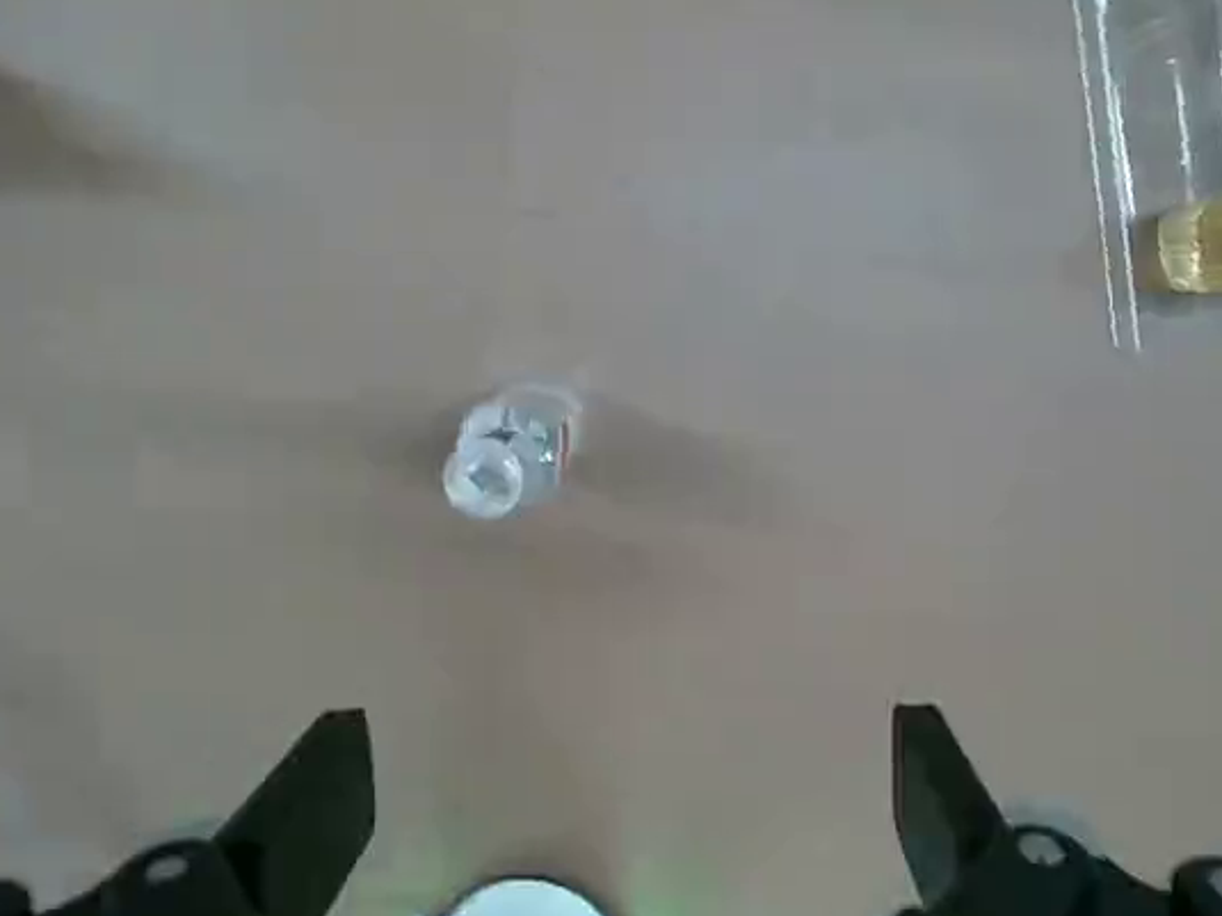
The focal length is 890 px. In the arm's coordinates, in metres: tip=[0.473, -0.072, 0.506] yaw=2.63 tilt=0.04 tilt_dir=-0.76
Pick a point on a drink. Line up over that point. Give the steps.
Drink: at (496, 455)
Where the gripper would land: (704, 402)
Gap right in the image: about -0.109 m
Gap up in the image: about -0.008 m
Image right, in the arm's axes = (cos(yaw), sin(yaw)) = (cos(2.63), sin(2.63)) = (-0.872, 0.490)
Image up, in the arm's axes = (-sin(yaw), cos(yaw)) = (-0.490, -0.872)
Move = gap right * image right + gap up * image up = -0.109 * (-0.872, 0.490) + (-0.008) * (-0.490, -0.872) = (0.099, -0.046) m
New position = tip + move = (0.473, -0.072) + (0.099, -0.046) = (0.572, -0.118) m
Distance to move = sqrt(0.099^2 + (-0.046)^2) = 0.109 m
Already lined up (within 0.02 m)? 0.109 >= 0.02, so no
